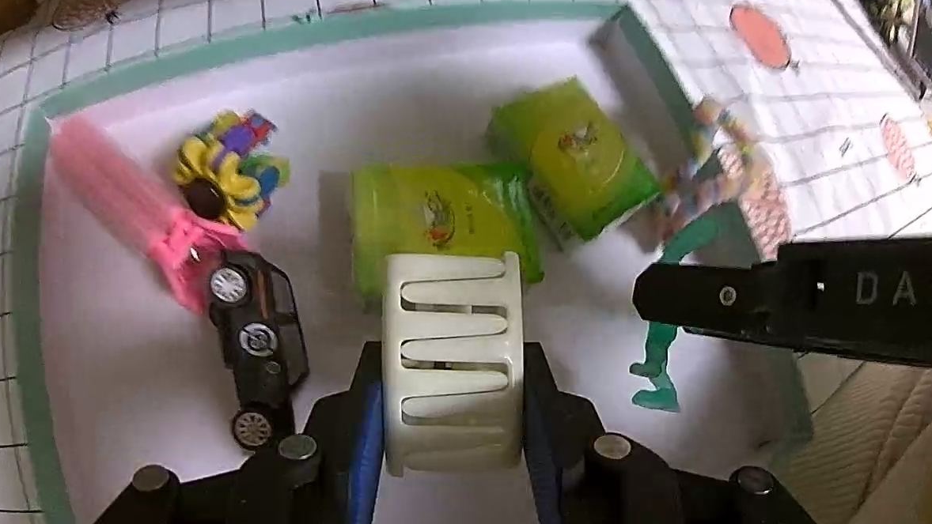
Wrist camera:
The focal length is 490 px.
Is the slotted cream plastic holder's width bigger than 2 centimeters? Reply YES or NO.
YES.
